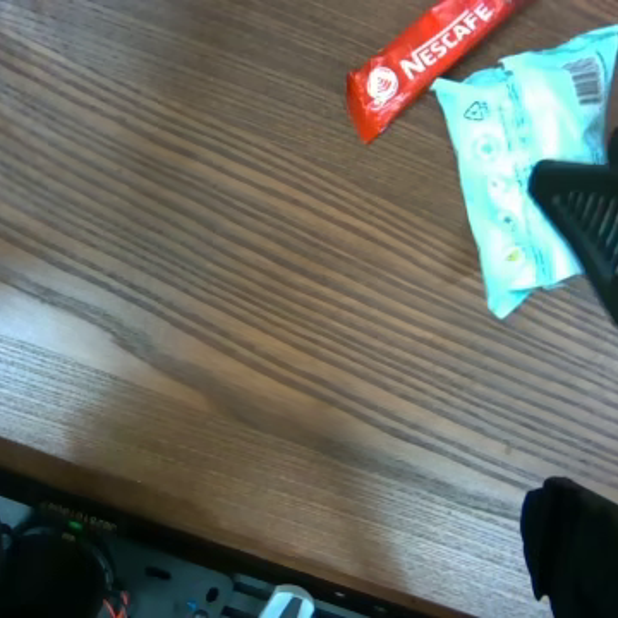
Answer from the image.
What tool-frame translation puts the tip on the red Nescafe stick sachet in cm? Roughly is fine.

6 cm right, 6 cm up and 22 cm forward, gripper frame.

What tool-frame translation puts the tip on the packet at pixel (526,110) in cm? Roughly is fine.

11 cm right, 4 cm up and 19 cm forward, gripper frame.

